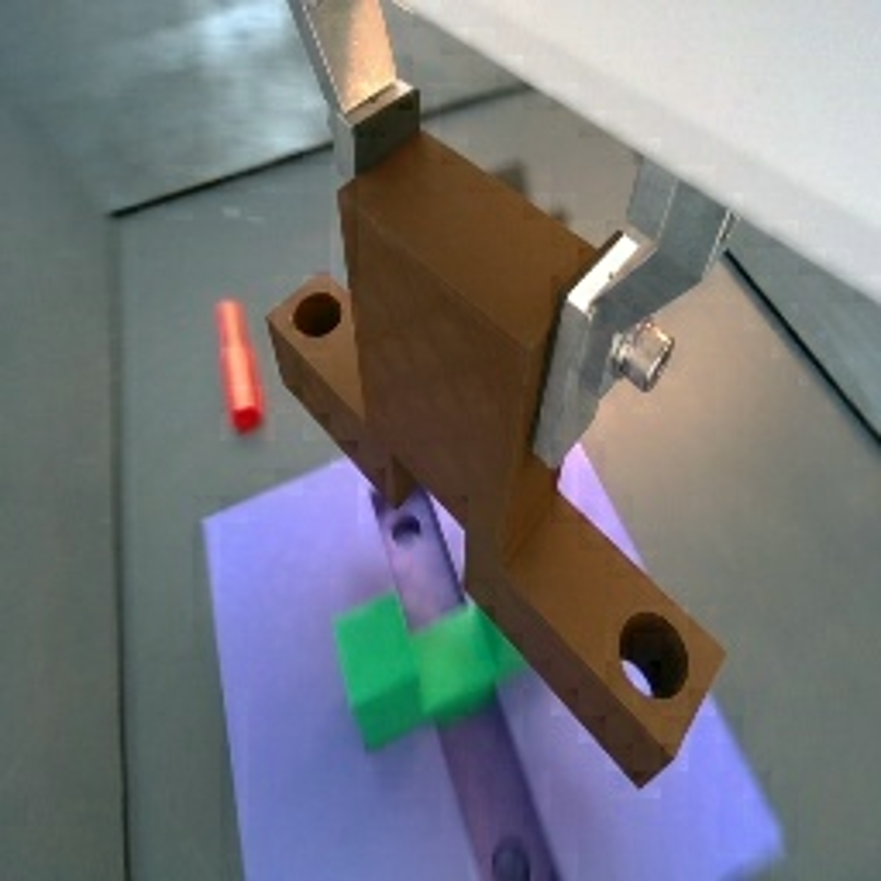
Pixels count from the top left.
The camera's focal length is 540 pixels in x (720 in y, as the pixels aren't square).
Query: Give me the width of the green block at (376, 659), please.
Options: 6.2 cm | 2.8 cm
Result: 2.8 cm
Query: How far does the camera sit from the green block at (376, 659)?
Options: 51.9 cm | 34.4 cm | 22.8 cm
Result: 22.8 cm
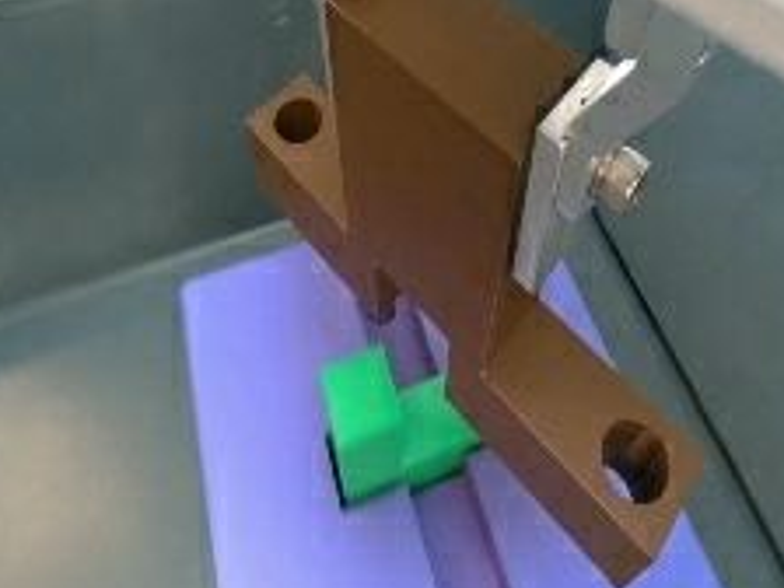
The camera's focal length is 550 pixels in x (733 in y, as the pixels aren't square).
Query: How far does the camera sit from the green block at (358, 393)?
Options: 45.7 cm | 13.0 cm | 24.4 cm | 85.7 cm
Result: 24.4 cm
